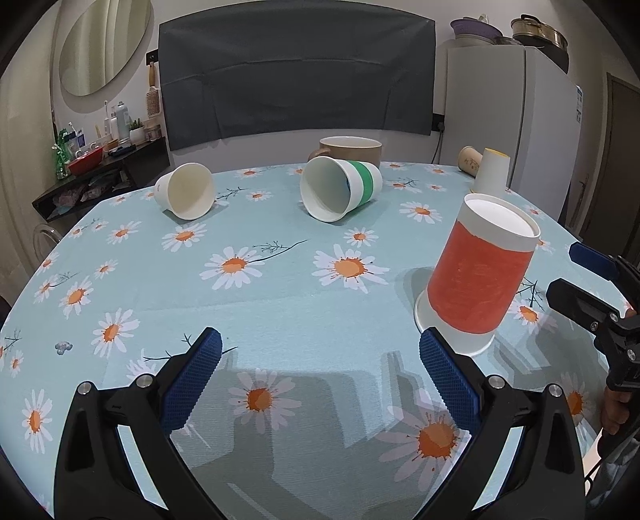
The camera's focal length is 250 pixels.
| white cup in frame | Y |
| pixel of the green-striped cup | (x=340, y=188) |
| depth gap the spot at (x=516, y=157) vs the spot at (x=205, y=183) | 11.2 inches |
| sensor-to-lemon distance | no lemon in view |
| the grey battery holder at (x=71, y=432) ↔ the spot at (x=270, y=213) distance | not in this picture |
